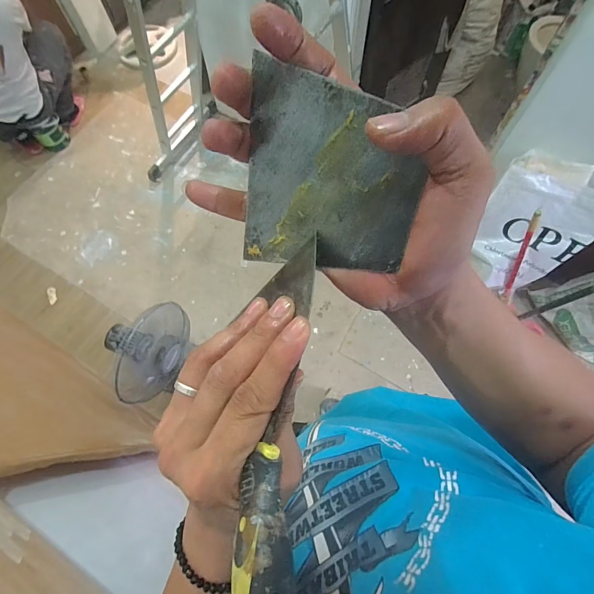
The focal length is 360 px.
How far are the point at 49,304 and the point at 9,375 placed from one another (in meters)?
1.230

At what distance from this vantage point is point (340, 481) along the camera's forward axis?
0.300 meters

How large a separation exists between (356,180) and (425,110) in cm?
4.9

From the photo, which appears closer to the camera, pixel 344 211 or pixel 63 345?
pixel 344 211

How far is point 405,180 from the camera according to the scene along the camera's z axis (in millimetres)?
180

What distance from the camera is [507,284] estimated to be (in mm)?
1613

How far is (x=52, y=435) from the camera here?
727mm

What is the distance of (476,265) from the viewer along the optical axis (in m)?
1.601

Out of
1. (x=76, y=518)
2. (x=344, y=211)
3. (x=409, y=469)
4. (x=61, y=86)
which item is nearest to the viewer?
(x=344, y=211)

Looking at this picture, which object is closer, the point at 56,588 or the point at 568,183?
the point at 56,588

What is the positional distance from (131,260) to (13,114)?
1.012 metres

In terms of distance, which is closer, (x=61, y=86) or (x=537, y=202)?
(x=537, y=202)

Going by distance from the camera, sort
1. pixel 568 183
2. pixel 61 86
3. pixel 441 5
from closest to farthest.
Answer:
pixel 568 183
pixel 441 5
pixel 61 86

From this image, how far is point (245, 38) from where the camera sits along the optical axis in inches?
68.29

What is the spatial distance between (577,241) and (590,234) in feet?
0.147

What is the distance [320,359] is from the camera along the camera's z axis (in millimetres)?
1803

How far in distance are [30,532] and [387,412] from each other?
53.5 centimetres

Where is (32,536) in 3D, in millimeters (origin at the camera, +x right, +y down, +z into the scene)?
(-375, 341, 502)

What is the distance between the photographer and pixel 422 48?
183.7 centimetres

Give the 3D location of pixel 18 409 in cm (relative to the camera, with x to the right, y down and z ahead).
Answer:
(-56.7, 23.1, 72.9)

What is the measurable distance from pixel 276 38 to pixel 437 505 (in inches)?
11.59

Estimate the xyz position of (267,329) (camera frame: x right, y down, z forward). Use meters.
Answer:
(-0.016, 0.018, 0.194)

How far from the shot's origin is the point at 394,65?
6.037 feet
